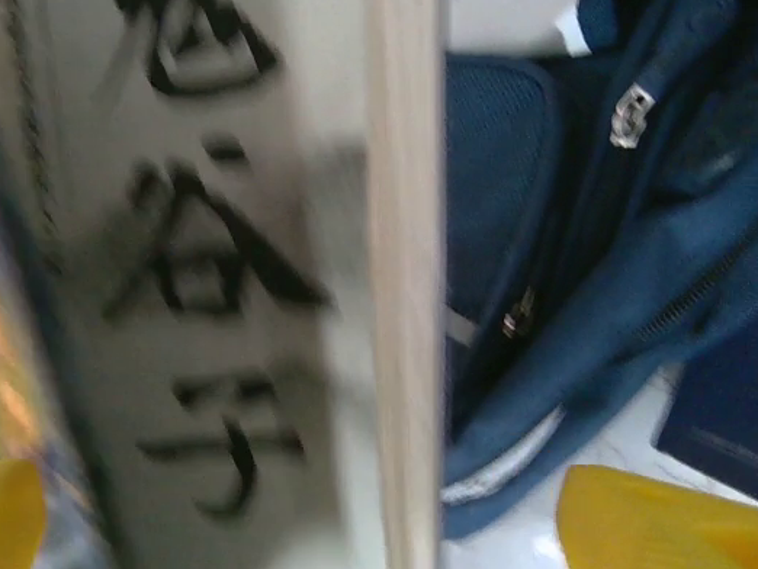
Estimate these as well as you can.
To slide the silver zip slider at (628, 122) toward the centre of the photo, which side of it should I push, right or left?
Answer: Right.
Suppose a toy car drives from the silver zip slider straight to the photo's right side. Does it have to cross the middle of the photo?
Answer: No.
